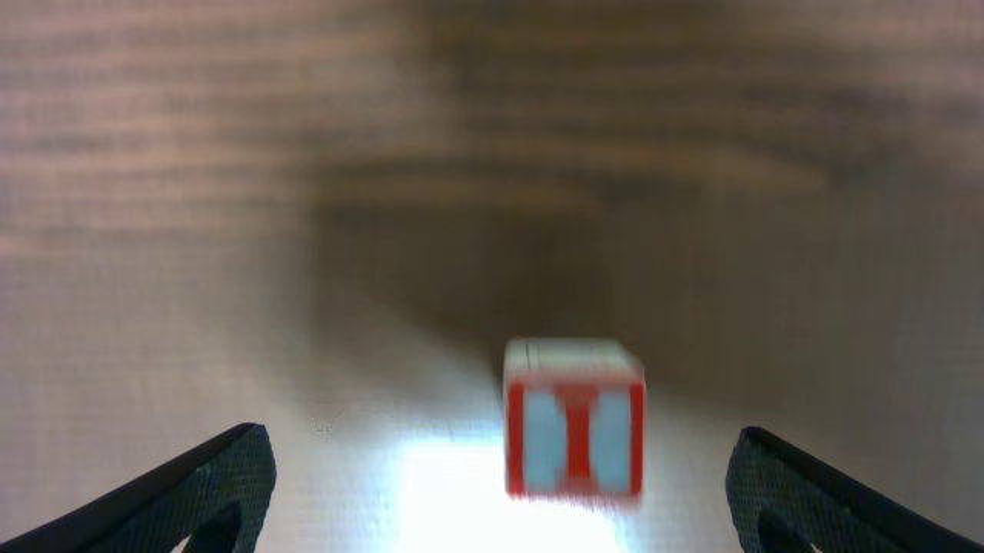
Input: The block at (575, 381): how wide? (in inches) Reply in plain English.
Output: The true width of the block at (575, 381) is 1.2 in.
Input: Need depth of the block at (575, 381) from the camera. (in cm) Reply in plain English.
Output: Relative to the camera, the block at (575, 381) sits at a depth of 10.5 cm.
